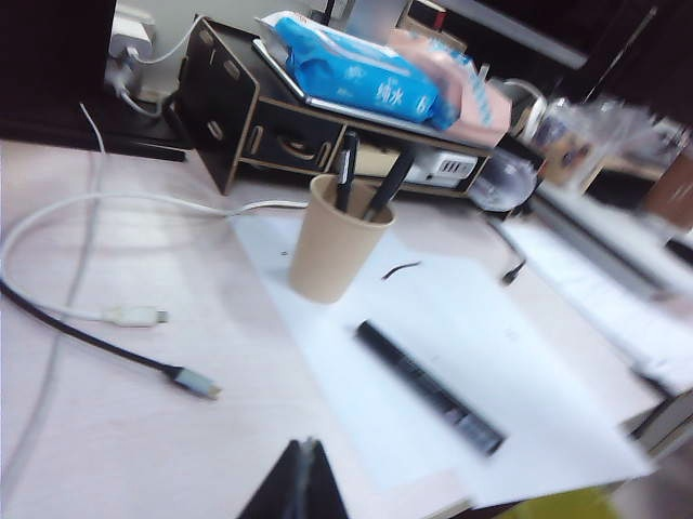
The remaining forward travel before the fingers are even with the beige paper cup is 28.0 centimeters.
Measured left/right from the fingertips, the black marker seen at <466, 421> sits 8.9 centimeters to the right.
From the lens, the black marker seen at <466, 421> is about 36.4 centimeters away.
